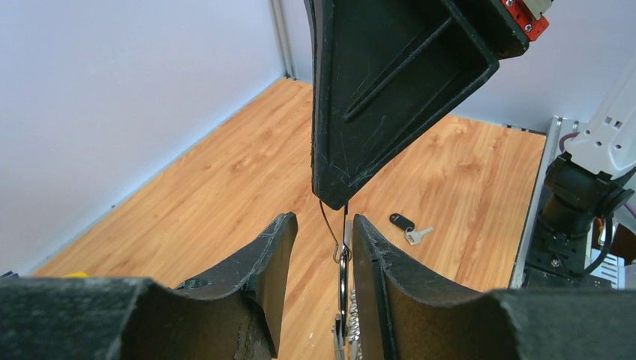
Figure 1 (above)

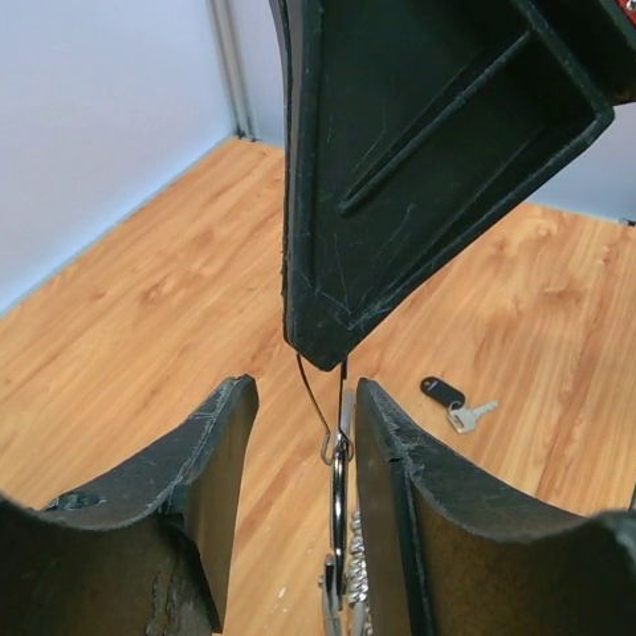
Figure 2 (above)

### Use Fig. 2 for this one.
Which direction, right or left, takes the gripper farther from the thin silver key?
left

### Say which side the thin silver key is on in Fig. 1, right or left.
right

